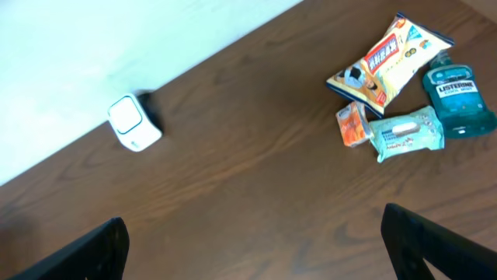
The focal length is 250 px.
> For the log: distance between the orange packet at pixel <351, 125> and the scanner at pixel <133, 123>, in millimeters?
488 mm
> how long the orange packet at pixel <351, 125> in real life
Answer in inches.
3.1 in
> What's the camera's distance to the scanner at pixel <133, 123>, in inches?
23.8 in
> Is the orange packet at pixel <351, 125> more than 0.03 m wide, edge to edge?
Yes
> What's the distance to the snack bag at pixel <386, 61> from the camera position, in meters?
0.501 m
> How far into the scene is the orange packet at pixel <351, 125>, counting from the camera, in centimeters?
48.6 cm
